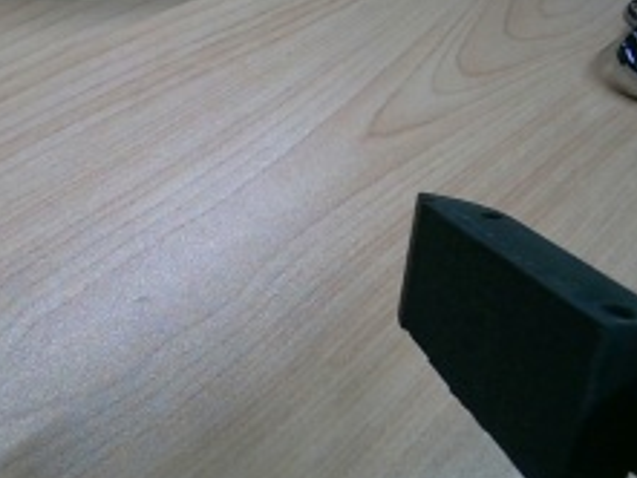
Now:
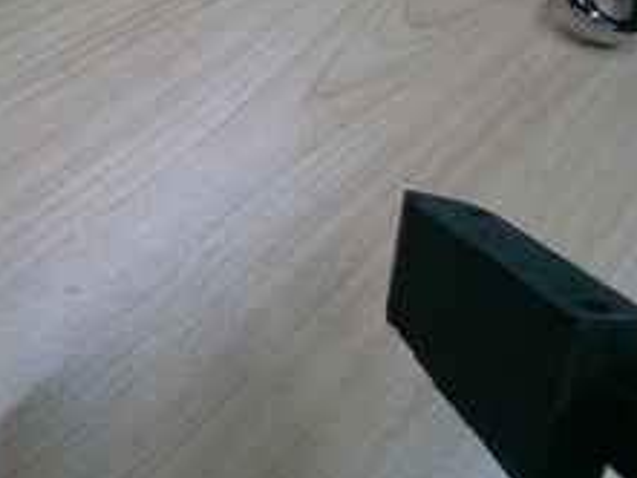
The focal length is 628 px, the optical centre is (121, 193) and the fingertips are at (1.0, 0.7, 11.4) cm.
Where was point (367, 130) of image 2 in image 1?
[422, 169]
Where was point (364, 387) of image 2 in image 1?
[421, 409]
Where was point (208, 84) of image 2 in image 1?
[272, 118]
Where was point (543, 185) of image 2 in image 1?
[593, 230]
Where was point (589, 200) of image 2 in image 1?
out of view
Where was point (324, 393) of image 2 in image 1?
[381, 412]
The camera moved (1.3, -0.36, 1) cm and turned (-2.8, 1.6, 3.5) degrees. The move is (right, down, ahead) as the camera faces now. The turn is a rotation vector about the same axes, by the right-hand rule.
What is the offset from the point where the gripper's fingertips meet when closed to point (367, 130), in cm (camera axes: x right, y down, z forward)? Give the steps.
Match in image 1: (422, 169)
Lens distortion: small
Without the rotation = (422, 169) rotated by (2.8, -1.6, -3.5) degrees = (399, 121)
Parallax in x = 399 − 367 = 32 px
Pixels from centre = 399 − 121 = 278 px
Depth = (focal length × move right − pixels from centre × move ahead) / parallax = (628 × 1.3 − 278 × 1) / 32 = (816.4 − 278) / 32 = 538.4 / 32 = 16.8 cm
Right of the camera = (x − centre x) × depth / focal length = (367 − 121) × 16.8 / 628 = 6.6 cm
Down from the camera = (y − centre y) × depth / focal length = (130 − 193) × 16.8 / 628 = -1.7 cm
Offset = (right, down, depth) − fingertips = (6.6, -1.7, 16.8) − (1.0, 0.7, 11.4) = (5.6, -2.4, 5.4) cm
If I closed now, would that point be between the fingertips? no
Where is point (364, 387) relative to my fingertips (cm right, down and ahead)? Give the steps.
Match in image 1: (421, 409)
Lens distortion: small
Without the rotation = (421, 409) rotated by (2.8, -1.6, -3.5) degrees = (407, 355)
Parallax in x = 407 − 364 = 43 px
Pixels from centre = 407 − 121 = 286 px
Depth = (focal length × move right − pixels from centre × move ahead) / parallax = (628 × 1.3 − 286 × 1) / 43 = (816.4 − 286) / 43 = 530.4 / 43 = 12.3 cm
Right of the camera = (x − centre x) × depth / focal length = (364 − 121) × 12.3 / 628 = 4.8 cm
Down from the camera = (y − centre y) × depth / focal length = (387 − 193) × 12.3 / 628 = 3.8 cm
Offset = (right, down, depth) − fingertips = (4.8, 3.8, 12.3) − (1.0, 0.7, 11.4) = (3.8, 3.1, 0.9) cm
If I closed now, would that point be between the fingertips? no
